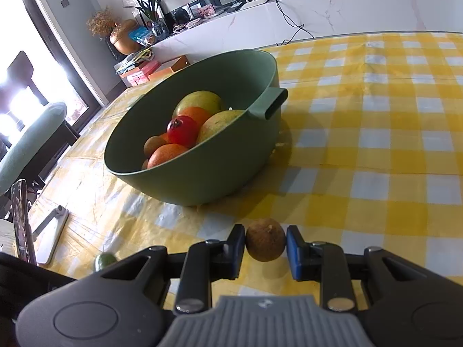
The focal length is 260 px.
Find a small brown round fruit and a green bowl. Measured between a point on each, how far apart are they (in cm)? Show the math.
Small brown round fruit: at (265, 243), depth ≈ 13.2 cm
Green bowl: at (215, 176), depth ≈ 19.2 cm
Offset in the image plane ≈ 5.1 cm
Depth offset = 19.2 - 13.2 = 6.0 cm
Straight-line distance = sqrt(offset in the image plane^2 + depth offset^2) = sqrt(5.1^2 + 6.0^2) = 7.9 cm
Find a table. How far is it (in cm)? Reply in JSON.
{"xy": [424, 159], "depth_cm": 18.9}
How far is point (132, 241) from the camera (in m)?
0.241
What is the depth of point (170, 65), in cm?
179.7
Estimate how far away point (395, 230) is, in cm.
16.2
